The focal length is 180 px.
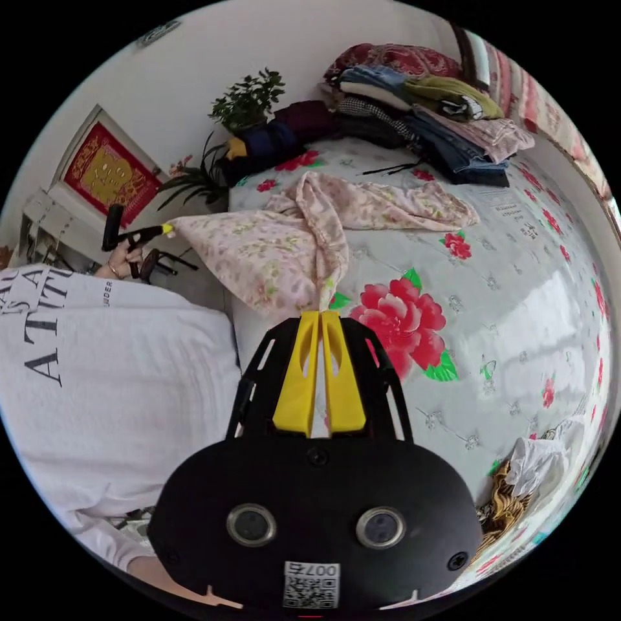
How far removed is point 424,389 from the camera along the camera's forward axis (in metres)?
0.354

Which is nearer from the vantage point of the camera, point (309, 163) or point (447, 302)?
point (447, 302)

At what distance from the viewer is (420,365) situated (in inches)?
14.76

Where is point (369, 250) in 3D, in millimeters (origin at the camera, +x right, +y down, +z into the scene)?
(173, -199, 511)

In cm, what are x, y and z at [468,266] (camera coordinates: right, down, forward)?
(48.8, -15.5, 42.5)

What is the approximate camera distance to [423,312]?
0.413m

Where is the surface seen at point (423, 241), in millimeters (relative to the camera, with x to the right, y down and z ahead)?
(354, -238, 483)

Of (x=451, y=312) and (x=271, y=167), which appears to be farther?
(x=271, y=167)

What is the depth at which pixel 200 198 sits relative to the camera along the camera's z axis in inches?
58.74

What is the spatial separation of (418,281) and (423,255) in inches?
4.02

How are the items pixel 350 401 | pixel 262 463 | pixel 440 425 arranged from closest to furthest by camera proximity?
pixel 262 463, pixel 350 401, pixel 440 425

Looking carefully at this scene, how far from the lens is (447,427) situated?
312 mm

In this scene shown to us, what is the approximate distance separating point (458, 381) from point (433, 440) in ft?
0.511

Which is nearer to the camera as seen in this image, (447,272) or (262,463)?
(262,463)

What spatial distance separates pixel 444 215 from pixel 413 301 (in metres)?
0.343

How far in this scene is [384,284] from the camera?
1.524 ft

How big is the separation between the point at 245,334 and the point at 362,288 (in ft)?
1.157

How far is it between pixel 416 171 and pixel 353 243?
0.575 meters

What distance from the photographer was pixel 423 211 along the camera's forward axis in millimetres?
463

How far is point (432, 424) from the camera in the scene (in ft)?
1.064

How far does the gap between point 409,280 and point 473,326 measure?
0.731 ft

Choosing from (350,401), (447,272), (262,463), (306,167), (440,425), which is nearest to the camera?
(262,463)

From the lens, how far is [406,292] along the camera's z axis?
0.441 m
